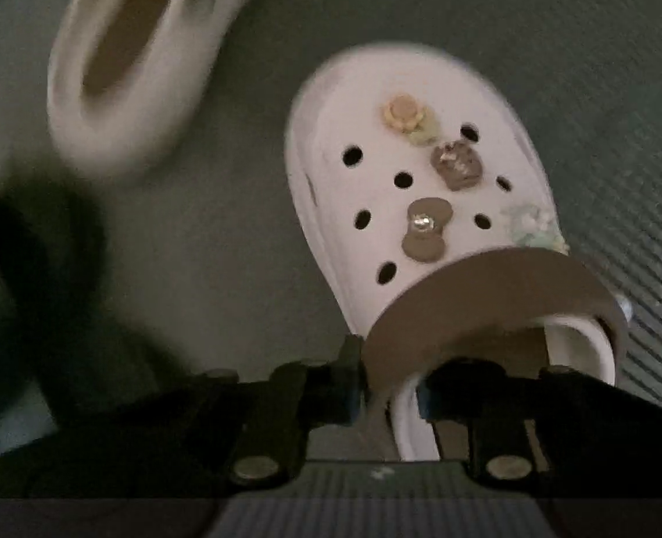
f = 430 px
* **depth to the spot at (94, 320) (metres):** 0.253
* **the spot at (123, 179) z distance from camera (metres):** 0.255
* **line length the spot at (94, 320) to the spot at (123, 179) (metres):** 0.092
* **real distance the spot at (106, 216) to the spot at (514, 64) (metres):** 0.274
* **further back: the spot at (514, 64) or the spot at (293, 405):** spot at (514, 64)
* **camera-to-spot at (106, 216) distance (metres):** 0.255
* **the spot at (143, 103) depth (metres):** 0.219
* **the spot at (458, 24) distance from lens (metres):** 0.233
